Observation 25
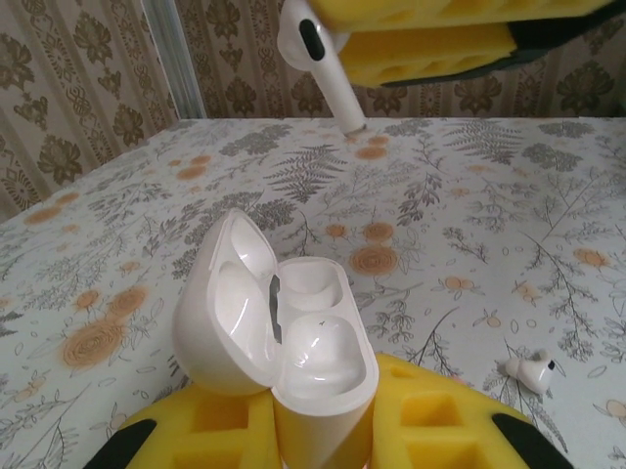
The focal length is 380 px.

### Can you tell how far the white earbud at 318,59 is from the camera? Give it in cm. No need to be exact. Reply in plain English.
The camera sees the white earbud at 318,59 at a depth of 7 cm.

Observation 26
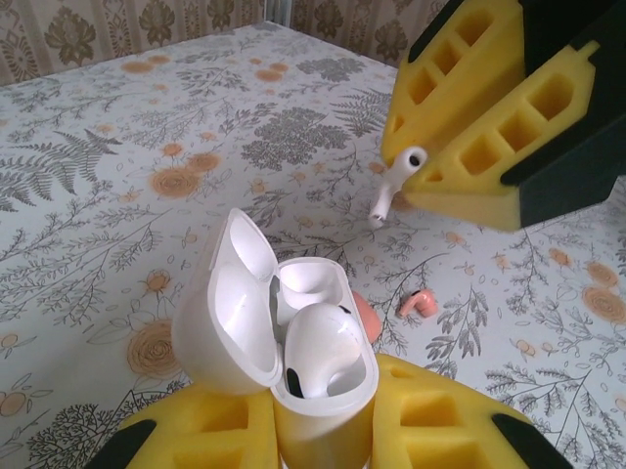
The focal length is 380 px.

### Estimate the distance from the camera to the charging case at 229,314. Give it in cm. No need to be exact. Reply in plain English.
Looking through the camera, the charging case at 229,314 is about 7 cm away.

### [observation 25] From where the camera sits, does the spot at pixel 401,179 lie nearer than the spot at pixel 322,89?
no

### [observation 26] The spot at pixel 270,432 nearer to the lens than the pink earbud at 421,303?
yes

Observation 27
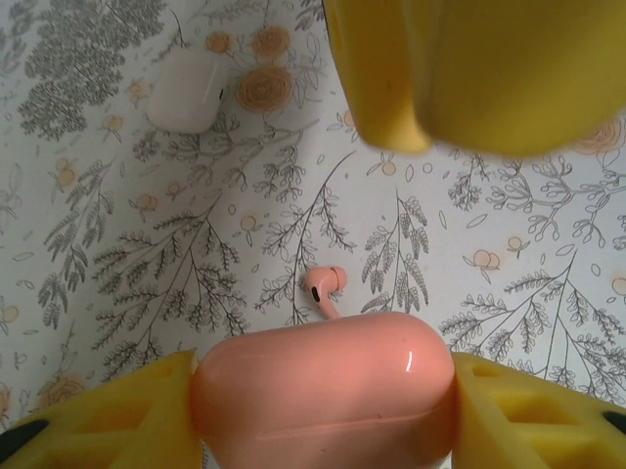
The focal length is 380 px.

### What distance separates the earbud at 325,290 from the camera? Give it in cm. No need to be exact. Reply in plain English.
The range from the camera to the earbud at 325,290 is 20 cm.

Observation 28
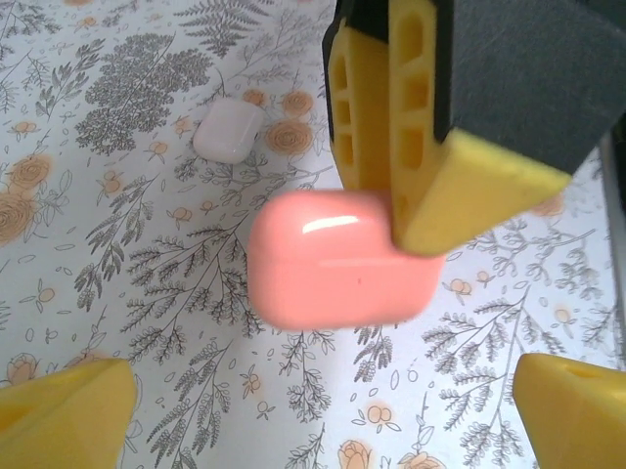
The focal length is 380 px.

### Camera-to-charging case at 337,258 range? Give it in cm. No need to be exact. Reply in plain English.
The range from the camera to the charging case at 337,258 is 10 cm.

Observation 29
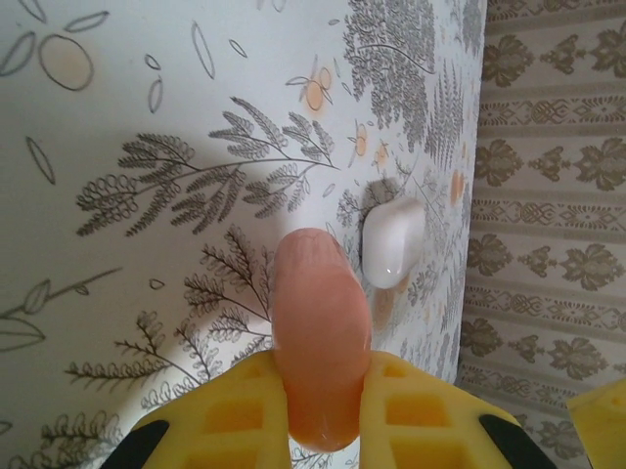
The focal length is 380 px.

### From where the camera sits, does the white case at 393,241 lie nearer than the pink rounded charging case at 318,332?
no

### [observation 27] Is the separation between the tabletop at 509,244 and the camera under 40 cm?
yes

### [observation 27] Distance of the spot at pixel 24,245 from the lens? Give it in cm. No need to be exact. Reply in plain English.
Looking through the camera, the spot at pixel 24,245 is about 23 cm away.

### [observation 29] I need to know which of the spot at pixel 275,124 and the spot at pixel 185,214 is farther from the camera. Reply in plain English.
From the camera's viewpoint, the farther of the spot at pixel 275,124 and the spot at pixel 185,214 is the spot at pixel 275,124.

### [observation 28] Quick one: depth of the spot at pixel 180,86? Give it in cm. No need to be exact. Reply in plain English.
The scene depth at the spot at pixel 180,86 is 34 cm.

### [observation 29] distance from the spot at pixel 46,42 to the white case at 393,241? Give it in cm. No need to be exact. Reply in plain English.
The distance separating the spot at pixel 46,42 and the white case at 393,241 is roughly 15 cm.

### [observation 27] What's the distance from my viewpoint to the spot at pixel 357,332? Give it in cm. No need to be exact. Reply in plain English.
The spot at pixel 357,332 lies at roughly 8 cm from the camera.

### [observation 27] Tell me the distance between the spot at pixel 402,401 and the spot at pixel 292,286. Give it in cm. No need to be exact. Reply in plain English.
The real-world distance between the spot at pixel 402,401 and the spot at pixel 292,286 is approximately 14 cm.

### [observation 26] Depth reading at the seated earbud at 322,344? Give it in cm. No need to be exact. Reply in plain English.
Seen from the camera, the seated earbud at 322,344 lies at a depth of 7 cm.

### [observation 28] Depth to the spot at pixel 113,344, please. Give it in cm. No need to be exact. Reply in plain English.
The camera sees the spot at pixel 113,344 at a depth of 23 cm.

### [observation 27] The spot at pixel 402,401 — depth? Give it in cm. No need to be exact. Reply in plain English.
From the lens, the spot at pixel 402,401 is about 7 cm away.

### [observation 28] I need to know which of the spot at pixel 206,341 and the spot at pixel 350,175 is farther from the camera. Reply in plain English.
Of the spot at pixel 206,341 and the spot at pixel 350,175, the one sitting further away is the spot at pixel 206,341.

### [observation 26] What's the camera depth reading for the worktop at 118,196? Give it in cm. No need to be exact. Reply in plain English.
The camera sees the worktop at 118,196 at a depth of 33 cm.

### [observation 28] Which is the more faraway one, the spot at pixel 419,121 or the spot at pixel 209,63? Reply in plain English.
Given the spot at pixel 419,121 and the spot at pixel 209,63, the farther one from the lens is the spot at pixel 209,63.

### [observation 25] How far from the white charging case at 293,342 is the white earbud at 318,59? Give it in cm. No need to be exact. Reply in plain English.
A straight line from the white earbud at 318,59 to the white charging case at 293,342 would be 6 cm long.

